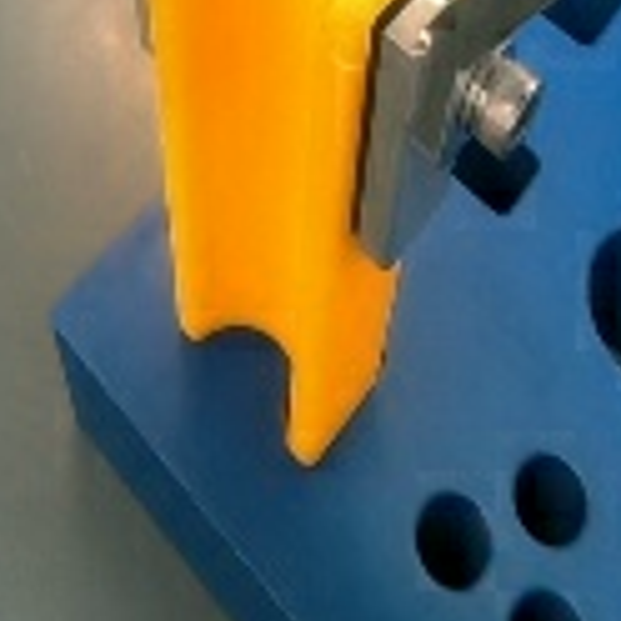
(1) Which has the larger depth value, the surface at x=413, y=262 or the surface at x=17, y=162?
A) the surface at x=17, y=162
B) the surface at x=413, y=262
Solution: A) the surface at x=17, y=162
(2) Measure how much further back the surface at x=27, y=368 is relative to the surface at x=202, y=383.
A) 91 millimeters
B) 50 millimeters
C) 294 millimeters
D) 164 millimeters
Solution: B) 50 millimeters
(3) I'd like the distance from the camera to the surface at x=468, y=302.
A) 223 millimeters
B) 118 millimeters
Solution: A) 223 millimeters
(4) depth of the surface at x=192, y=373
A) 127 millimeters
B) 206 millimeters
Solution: B) 206 millimeters
